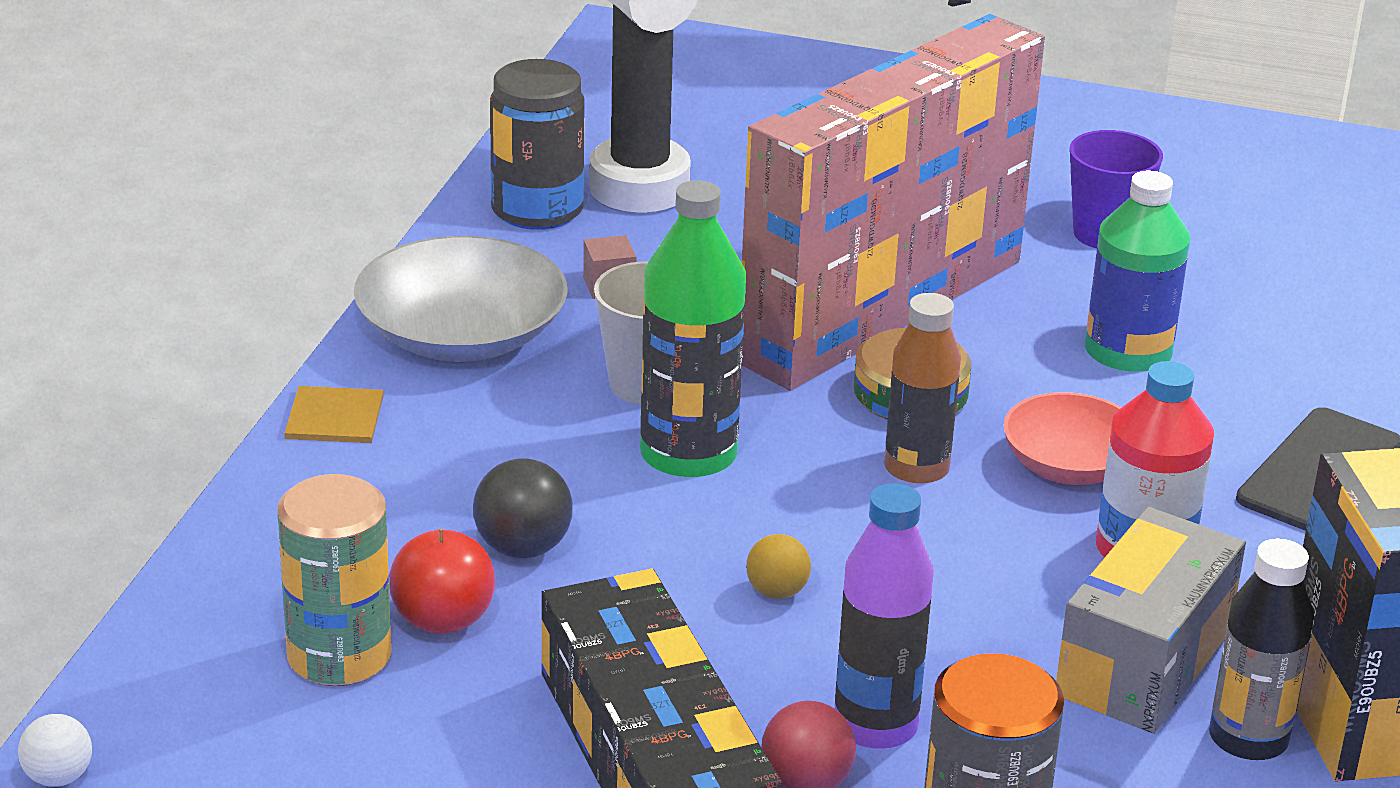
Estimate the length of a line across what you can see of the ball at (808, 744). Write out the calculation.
True size ≈ 5.5 cm
Opposite edges: (762, 744), (855, 744)
Size in the image = 855 - 762 = 93 px
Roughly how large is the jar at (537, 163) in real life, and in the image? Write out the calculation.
True size ≈ 13.6 cm
Opposite edges: (537, 59), (537, 229)
Size in the image = 229 - 59 = 170 px
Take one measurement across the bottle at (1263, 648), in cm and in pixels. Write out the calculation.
True size ≈ 4.8 cm
Opposite edges: (1224, 641), (1305, 656)
Size in the image = √((1305 - 1224)² + (656 - 641)²) = 82 px
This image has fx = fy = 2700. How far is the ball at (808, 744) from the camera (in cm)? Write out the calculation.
Distance from the camera = focal length · true size / size in the image = 2700 · 5.5 / 93 = 159.7 cm
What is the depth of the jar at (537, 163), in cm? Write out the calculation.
Distance from the camera = focal length · true size / size in the image = 2700 · 13.6 / 170 = 216.0 cm
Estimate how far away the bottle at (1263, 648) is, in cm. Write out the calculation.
Distance from the camera = focal length · true size / size in the image = 2700 · 4.8 / 82 = 158.0 cm
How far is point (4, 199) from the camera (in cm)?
382.4
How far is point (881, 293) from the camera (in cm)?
203.1
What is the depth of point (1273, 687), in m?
1.630
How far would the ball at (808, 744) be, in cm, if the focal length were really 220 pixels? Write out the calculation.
Distance from the camera = focal length · true size / size in the image = 220 · 5.5 / 93 = 13.0 cm
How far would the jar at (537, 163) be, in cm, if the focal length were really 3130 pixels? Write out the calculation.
Distance from the camera = focal length · true size / size in the image = 3130 · 13.6 / 170 = 250.4 cm
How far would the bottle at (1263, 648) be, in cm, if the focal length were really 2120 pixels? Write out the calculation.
Distance from the camera = focal length · true size / size in the image = 2120 · 4.8 / 82 = 124.1 cm
